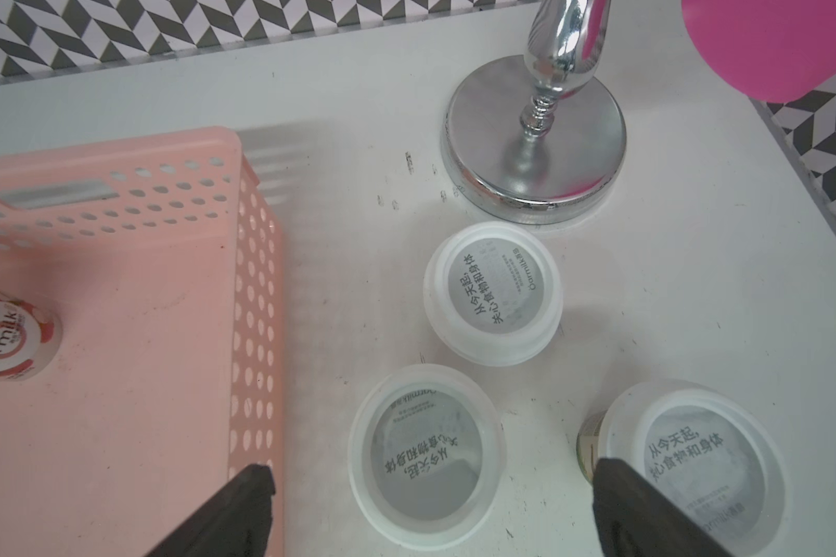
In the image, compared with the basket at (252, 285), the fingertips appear lower.
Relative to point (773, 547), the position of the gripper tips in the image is higher.
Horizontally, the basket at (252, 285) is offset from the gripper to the left.
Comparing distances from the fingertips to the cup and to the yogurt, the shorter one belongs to the cup.
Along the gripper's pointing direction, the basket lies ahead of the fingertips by 112 mm.
